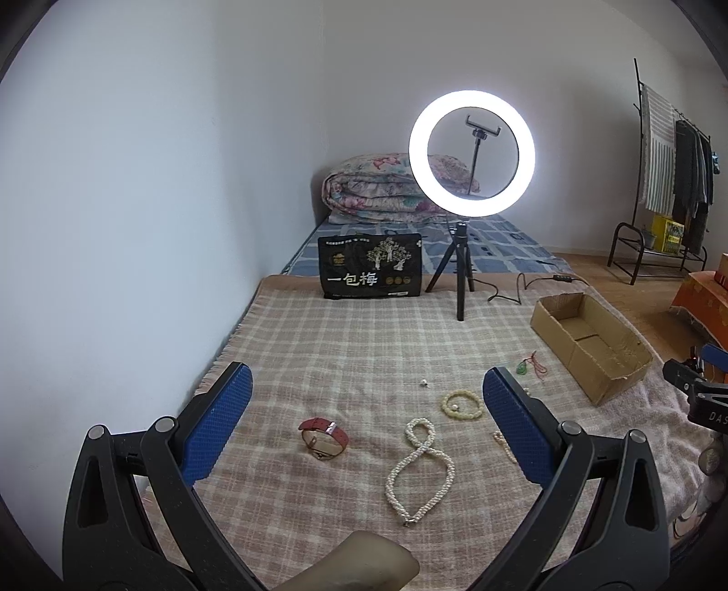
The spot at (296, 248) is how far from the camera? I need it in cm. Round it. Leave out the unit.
102
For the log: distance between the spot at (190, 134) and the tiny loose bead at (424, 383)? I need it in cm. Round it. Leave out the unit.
57
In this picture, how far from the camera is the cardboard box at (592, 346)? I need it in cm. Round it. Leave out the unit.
42
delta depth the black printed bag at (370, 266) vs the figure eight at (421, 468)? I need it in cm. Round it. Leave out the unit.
34
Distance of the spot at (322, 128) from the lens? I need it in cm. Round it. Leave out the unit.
135
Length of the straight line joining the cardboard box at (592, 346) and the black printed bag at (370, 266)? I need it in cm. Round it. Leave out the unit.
52
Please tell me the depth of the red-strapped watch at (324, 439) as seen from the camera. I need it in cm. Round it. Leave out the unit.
30
